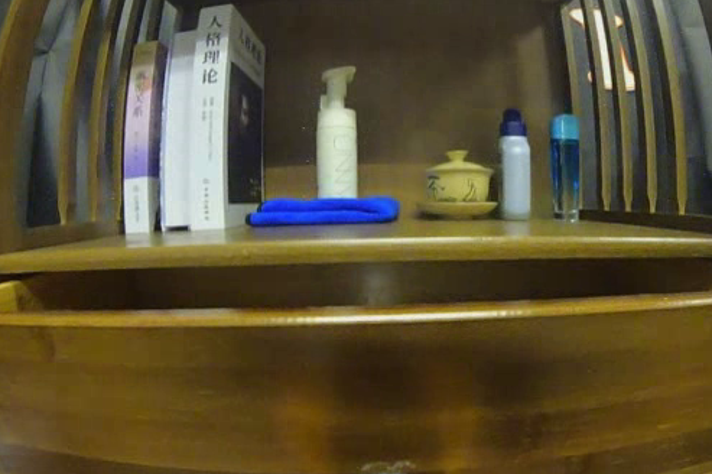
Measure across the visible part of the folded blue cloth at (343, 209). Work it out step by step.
True size ≈ 14.3 cm
Edges: (253, 213), (398, 208)
Apparent size = √((398 - 253)² + (213 - 208)²) = 145 px
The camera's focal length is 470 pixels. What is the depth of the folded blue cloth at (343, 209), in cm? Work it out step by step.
Depth = focal length × true size / apparent size = 470 × 14.3 / 145 = 46.4 cm
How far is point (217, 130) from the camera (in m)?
0.398
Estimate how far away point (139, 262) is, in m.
0.250
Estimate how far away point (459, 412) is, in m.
0.150
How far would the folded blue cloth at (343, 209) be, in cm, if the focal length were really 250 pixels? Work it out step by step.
Depth = focal length × true size / apparent size = 250 × 14.3 / 145 = 24.7 cm
